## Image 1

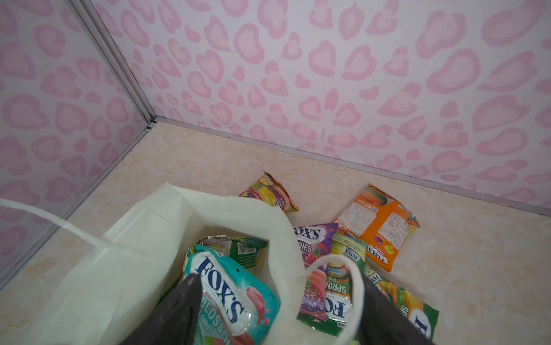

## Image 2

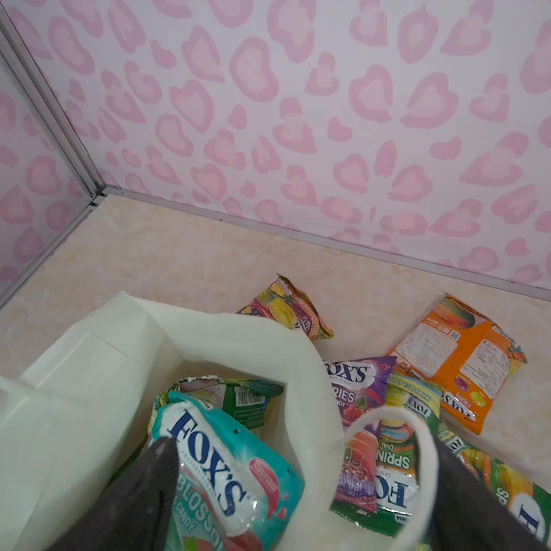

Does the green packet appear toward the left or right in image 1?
right
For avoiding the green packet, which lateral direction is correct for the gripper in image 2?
left
